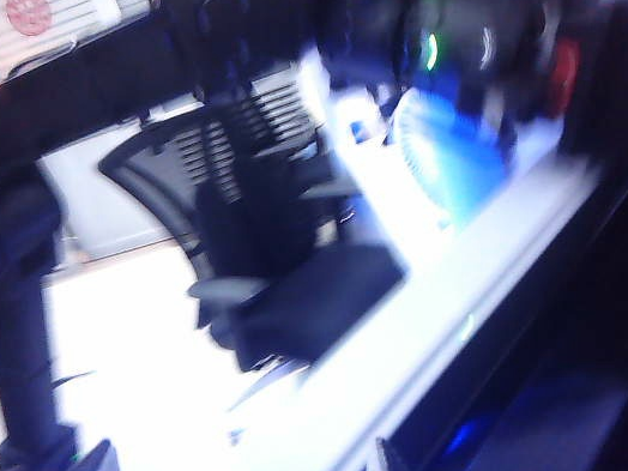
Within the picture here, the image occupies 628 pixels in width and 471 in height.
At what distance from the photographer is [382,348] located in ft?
0.51

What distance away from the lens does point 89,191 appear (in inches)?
114.72

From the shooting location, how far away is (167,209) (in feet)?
4.48

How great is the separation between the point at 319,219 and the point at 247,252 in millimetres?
280

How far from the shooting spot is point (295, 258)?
4.938 ft

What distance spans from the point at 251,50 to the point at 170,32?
0.05 metres

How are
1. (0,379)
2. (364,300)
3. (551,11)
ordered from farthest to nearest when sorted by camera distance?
(364,300)
(0,379)
(551,11)

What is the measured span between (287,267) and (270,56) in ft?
4.03

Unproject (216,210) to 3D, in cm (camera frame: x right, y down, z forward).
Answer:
(-25.0, -6.5, 138.7)

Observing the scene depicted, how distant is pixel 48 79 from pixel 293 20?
5.92 inches

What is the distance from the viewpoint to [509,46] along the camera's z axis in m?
0.21

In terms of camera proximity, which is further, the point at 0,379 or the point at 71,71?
the point at 0,379

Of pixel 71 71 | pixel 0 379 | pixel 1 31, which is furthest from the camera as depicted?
pixel 1 31

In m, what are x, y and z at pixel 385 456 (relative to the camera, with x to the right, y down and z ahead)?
(0.013, 0.040, 0.099)

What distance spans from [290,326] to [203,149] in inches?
21.16

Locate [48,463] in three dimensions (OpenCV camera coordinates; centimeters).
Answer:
(-22.5, 19.3, 45.8)

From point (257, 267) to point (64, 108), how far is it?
111.6cm

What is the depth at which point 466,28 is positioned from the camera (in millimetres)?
219

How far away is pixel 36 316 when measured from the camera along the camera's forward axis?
15.96 inches

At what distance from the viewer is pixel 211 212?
1.38 metres

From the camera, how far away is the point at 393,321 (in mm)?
166

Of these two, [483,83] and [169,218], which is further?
[169,218]

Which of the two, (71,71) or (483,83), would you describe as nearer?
(483,83)
